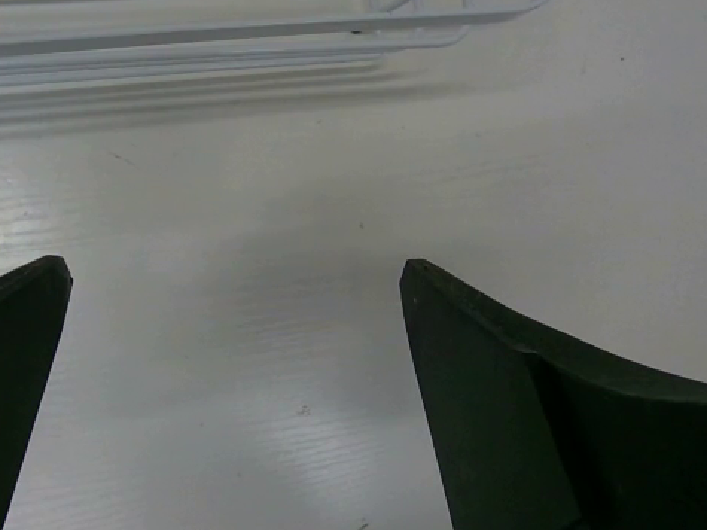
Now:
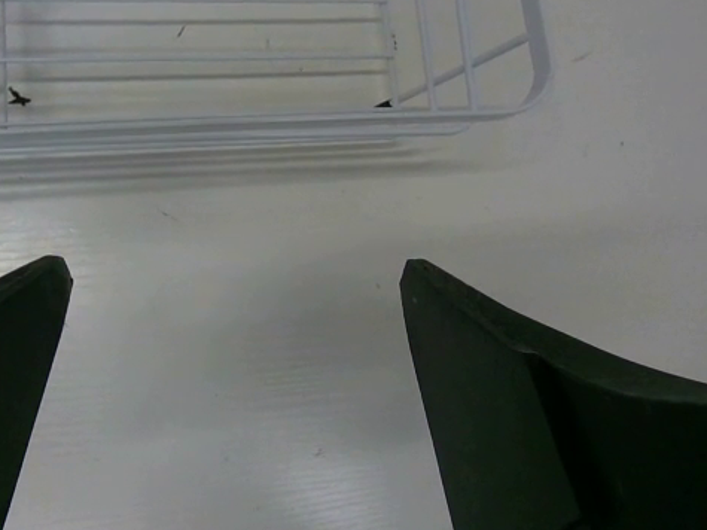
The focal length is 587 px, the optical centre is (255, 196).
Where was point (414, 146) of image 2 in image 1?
[397, 69]
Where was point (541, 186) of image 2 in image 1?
[536, 109]
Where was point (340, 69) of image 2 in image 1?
out of view
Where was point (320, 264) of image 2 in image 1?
[297, 205]
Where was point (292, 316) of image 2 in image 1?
[268, 264]
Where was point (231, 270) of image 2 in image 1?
[197, 216]
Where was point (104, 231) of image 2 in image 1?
[48, 179]
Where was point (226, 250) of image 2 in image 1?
[190, 195]
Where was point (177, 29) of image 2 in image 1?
out of view
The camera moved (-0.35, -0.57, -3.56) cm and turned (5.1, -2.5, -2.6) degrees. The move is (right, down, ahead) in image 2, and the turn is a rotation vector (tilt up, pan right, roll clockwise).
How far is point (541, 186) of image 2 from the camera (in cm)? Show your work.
In image 1: (536, 109)
Lens distortion: small
Corrected for the turn = (536, 109) rotated by (-5.1, 2.5, 2.6) degrees = (568, 174)
Shift in x = 568 - 541 = 27 px
Pixels from centre = 568 - 255 = 313 px
Depth = (focal length * move right - pixels from centre * move ahead) / shift = (587 * (-0.35) - 313 * (-3.56)) / 27 = (-205.45 - (-1114.28)) / 27 = 908.83 / 27 = 33.7 cm
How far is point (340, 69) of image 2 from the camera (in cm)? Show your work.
In image 1: out of view, so can't triangulate
Depth ≈ 32.1 cm
